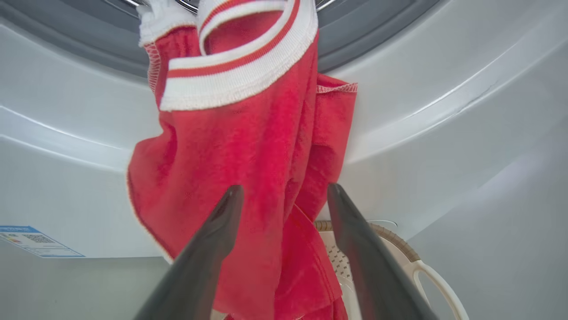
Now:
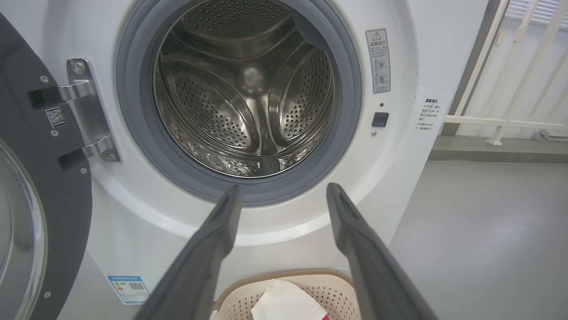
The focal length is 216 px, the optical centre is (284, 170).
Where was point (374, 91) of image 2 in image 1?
out of view
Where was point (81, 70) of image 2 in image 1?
out of view
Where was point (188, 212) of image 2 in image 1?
[61, 110]
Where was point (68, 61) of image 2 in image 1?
out of view
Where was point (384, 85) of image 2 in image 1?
out of view
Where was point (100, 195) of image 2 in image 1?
out of view
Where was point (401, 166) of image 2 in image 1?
out of view
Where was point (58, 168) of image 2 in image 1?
out of view
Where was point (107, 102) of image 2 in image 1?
out of view
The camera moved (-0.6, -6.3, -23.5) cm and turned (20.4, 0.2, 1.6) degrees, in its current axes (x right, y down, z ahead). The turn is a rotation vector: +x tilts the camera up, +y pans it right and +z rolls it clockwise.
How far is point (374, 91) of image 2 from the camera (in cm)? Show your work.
In image 1: out of view, so can't triangulate
Estimated depth ≈ 31.3 cm
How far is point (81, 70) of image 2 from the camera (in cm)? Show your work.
In image 1: out of view, so can't triangulate
Estimated depth ≈ 26.4 cm
